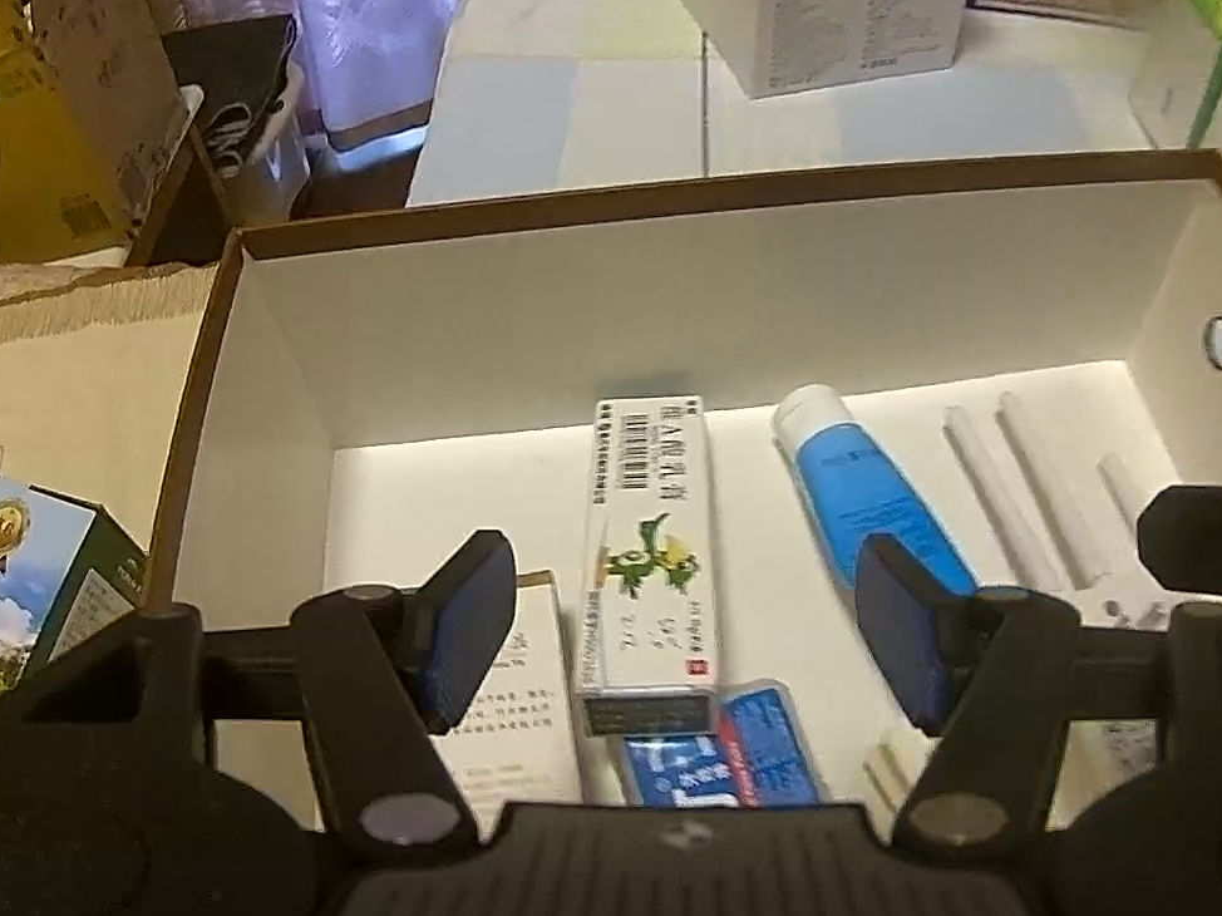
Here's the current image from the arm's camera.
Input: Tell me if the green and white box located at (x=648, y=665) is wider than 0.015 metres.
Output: Yes
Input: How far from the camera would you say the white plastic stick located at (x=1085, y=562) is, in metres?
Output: 0.312
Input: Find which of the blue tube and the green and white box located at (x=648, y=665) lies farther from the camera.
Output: blue tube
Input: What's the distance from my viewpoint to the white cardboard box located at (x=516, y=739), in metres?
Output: 0.245
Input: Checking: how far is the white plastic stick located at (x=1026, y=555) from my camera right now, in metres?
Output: 0.316
